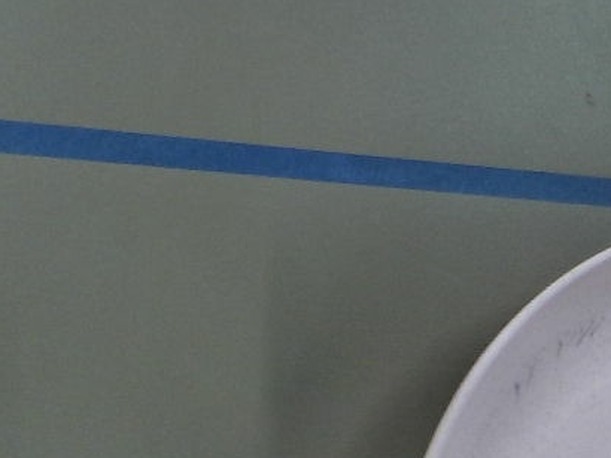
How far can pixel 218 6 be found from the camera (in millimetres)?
223

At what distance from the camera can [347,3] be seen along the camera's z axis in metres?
0.23

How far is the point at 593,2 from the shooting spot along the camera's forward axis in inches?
9.68

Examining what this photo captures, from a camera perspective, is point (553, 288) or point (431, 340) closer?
point (553, 288)

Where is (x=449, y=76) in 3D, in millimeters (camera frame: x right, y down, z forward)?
(49, -51, 232)

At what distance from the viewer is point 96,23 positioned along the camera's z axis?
216 mm

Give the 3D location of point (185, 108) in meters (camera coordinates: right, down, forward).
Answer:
(-0.038, -0.038, 0.216)

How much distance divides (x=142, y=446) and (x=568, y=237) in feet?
0.49

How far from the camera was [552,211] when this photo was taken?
23.0cm

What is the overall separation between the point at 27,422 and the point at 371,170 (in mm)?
125

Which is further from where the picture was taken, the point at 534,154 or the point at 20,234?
the point at 534,154

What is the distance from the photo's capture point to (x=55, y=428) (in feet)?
0.64

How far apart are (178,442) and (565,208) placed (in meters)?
0.14

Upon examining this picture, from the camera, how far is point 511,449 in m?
0.20

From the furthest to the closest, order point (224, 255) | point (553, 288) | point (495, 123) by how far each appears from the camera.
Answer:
point (495, 123) → point (224, 255) → point (553, 288)

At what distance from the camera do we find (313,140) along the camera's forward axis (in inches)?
8.70

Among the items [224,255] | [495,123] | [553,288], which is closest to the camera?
[553,288]

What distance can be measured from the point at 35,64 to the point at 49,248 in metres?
0.06

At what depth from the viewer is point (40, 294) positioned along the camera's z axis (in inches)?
7.90

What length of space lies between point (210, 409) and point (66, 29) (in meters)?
0.12

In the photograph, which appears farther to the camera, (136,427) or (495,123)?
(495,123)

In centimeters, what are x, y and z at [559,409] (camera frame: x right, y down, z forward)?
(7.6, 5.4, 21.1)

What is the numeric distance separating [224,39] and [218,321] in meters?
0.09
